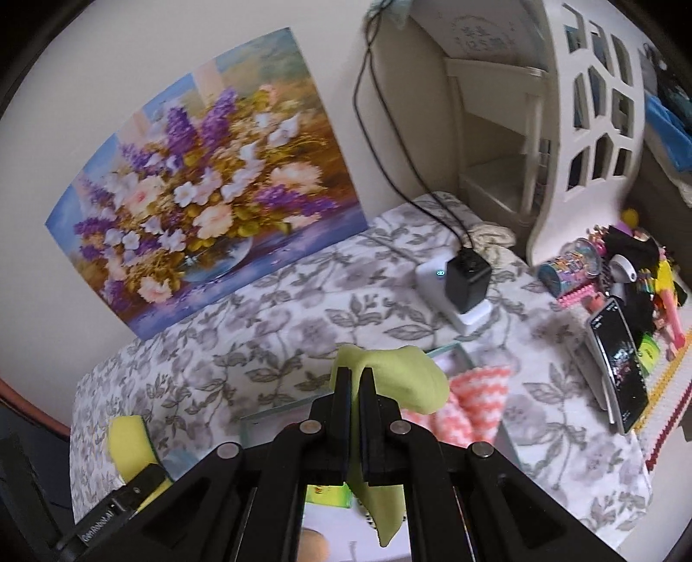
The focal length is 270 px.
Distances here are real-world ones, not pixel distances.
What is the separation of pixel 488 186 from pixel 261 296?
0.509 metres

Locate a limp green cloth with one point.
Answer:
(407, 376)

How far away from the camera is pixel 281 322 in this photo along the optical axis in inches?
16.30

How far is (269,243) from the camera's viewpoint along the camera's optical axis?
454 mm

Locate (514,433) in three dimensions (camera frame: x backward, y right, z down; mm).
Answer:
(-233, 185, 145)

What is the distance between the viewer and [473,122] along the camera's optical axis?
0.427 meters

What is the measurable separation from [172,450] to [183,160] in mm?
477

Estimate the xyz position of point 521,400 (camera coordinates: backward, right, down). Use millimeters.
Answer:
(-251, 200, 113)

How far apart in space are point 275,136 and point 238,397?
0.400 meters

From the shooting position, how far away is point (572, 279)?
28.4cm

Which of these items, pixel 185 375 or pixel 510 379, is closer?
pixel 510 379

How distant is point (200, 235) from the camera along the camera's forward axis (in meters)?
0.405

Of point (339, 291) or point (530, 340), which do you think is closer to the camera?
point (530, 340)

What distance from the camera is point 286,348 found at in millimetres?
385

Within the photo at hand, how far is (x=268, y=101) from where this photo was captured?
296 mm

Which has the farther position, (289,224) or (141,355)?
(141,355)

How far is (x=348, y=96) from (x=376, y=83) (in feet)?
0.189

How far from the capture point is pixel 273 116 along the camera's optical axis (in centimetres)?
31.4
